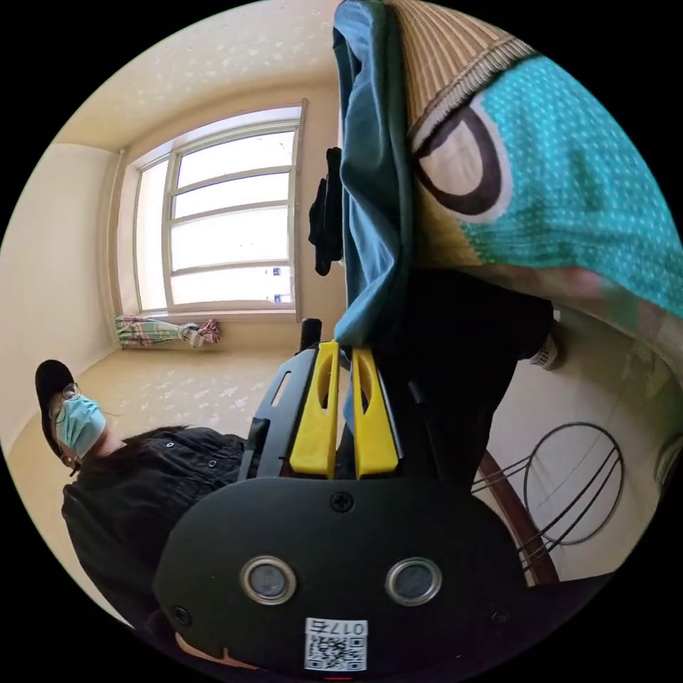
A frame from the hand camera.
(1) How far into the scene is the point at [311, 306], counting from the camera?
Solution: Estimated at 1.42 m.
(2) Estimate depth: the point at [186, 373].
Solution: Maybe 1.12 m.
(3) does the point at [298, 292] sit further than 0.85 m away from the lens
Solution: Yes.
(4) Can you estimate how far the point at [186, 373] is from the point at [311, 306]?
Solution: The distance is about 1.00 m.
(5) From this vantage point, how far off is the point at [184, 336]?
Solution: It's roughly 1.26 m from the lens.
